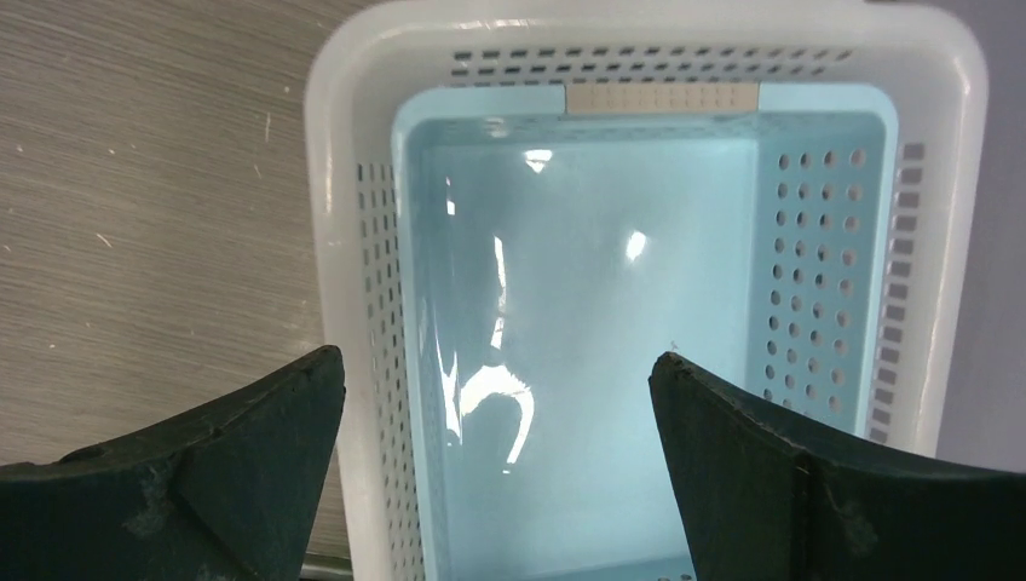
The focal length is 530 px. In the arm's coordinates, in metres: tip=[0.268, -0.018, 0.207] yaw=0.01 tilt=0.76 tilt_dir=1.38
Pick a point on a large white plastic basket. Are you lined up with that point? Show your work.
Large white plastic basket: at (344, 242)
Going straight down, the gripper lands at: (446, 291)
Gap right in the picture ≈ -0.046 m
Gap up in the picture ≈ 0.032 m
Picture right, in the arm's axes = (cos(yaw), sin(yaw)) = (cos(0.01), sin(0.01)) = (1.000, 0.010)
Picture up, in the arm's axes = (-sin(yaw), cos(yaw)) = (-0.010, 1.000)
Move = gap right × picture right + gap up × picture up = -0.046 × (1.000, 0.010) + 0.032 × (-0.010, 1.000) = (-0.046, 0.032) m
New position = tip + move = (0.268, -0.018) + (-0.046, 0.032) = (0.222, 0.014) m
Distance to move = √((-0.046)² + 0.032²) = 0.056 m
Lined up (within 0.02 m)? 0.056 ≥ 0.02, so no
